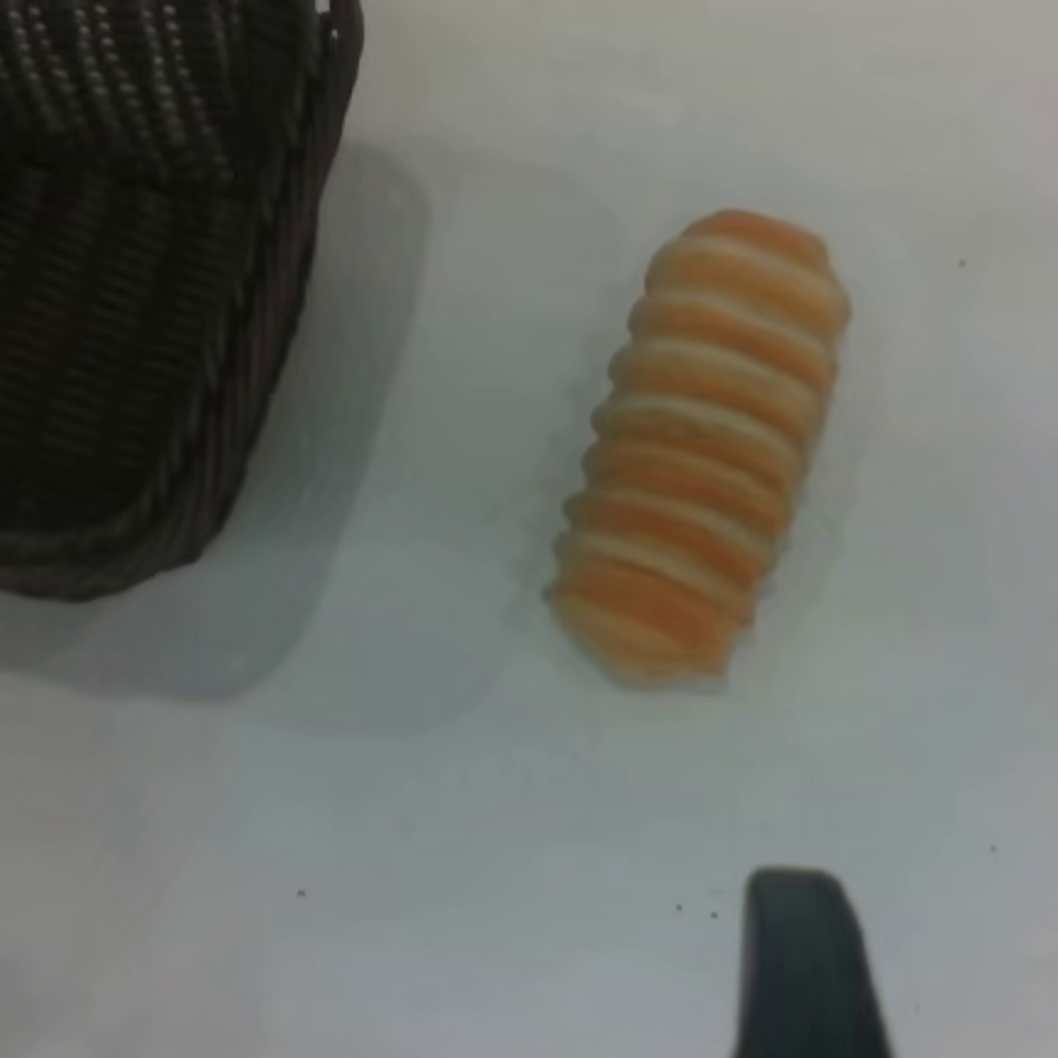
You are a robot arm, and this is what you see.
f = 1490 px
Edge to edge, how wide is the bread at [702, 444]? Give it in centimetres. I'd say 6.4 cm.
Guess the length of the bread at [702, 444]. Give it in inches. 5.7 in end to end.
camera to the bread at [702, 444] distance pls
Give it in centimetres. I'd estimate 41.8 cm.
